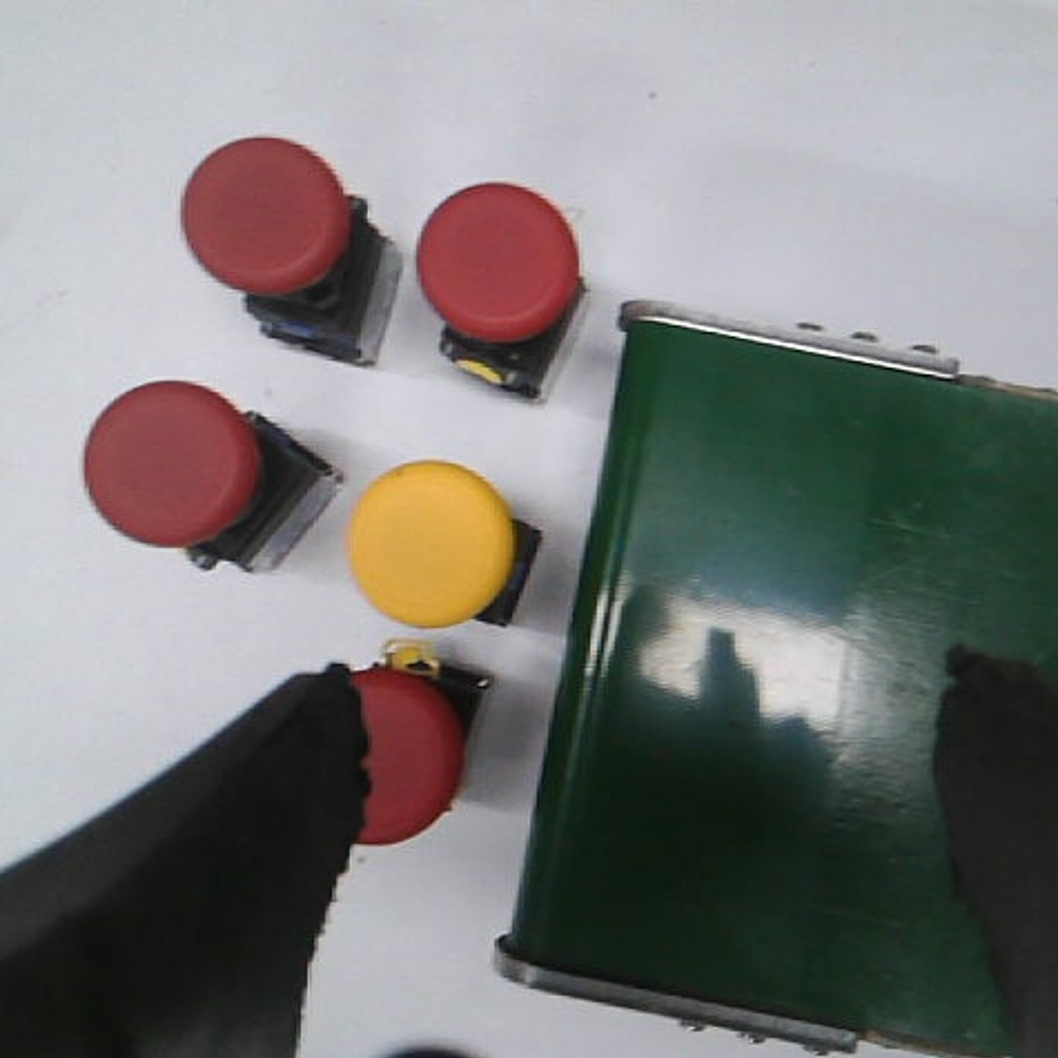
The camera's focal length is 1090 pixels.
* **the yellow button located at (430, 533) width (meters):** 0.037
